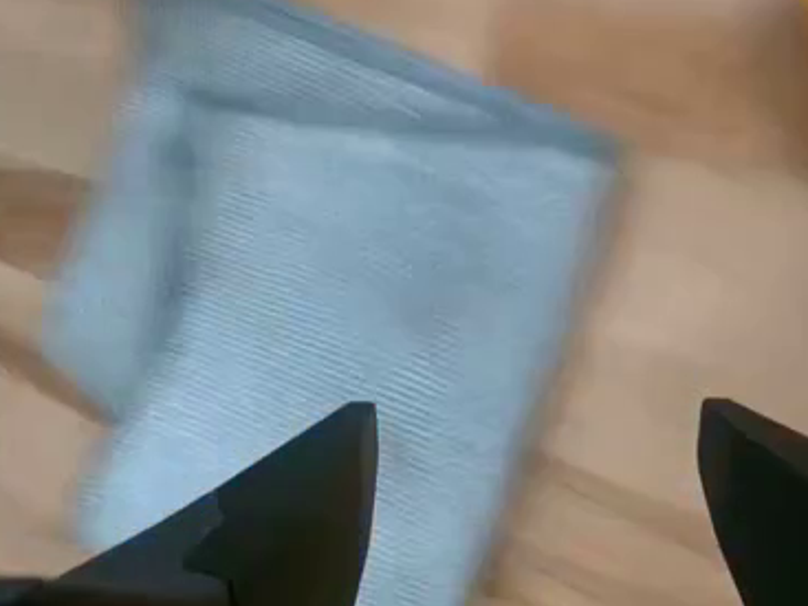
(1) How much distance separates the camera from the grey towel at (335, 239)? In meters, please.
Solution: 0.212
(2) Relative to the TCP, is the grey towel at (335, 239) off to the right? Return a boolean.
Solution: False
